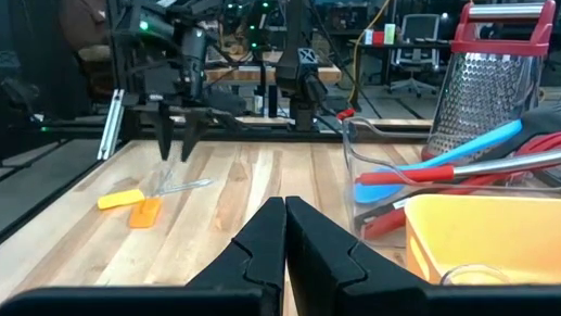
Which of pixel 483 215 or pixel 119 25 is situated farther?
pixel 119 25

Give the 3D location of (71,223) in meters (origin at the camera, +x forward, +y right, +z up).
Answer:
(0.425, -0.262, -0.081)

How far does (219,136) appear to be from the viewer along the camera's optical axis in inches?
28.49

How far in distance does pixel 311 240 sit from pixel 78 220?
0.444 m

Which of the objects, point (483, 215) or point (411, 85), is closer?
point (483, 215)

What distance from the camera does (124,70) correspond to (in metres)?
0.669

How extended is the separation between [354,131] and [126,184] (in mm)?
447

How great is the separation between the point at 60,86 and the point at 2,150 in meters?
0.725

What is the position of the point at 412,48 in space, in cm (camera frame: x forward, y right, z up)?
(365.6, 132.9, 110.7)

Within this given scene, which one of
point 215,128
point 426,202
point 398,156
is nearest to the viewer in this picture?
point 426,202

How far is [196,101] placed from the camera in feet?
1.599

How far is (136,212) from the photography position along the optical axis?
17.85 inches

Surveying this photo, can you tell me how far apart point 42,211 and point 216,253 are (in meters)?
0.259

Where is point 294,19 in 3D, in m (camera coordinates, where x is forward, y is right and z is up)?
(0.655, 0.025, 0.256)

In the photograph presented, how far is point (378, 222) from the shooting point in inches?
15.72

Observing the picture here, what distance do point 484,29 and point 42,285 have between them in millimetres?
623

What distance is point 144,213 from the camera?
450 millimetres

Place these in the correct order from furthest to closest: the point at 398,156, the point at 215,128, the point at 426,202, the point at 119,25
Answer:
the point at 215,128 > the point at 398,156 > the point at 119,25 > the point at 426,202

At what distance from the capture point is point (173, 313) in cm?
3.6

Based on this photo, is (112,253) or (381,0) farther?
(381,0)

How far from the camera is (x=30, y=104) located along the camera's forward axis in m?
0.709

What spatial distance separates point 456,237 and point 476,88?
0.818ft

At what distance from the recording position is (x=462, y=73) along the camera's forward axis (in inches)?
20.19
